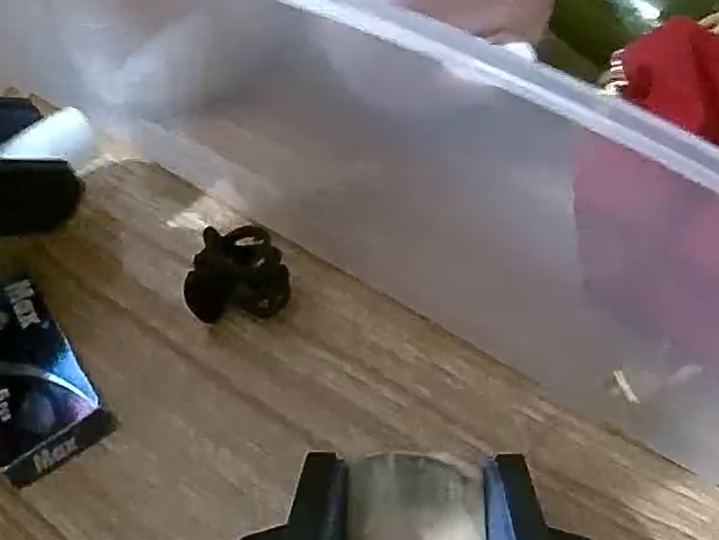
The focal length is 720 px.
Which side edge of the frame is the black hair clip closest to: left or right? Left.
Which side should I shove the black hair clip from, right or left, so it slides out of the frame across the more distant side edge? Left.
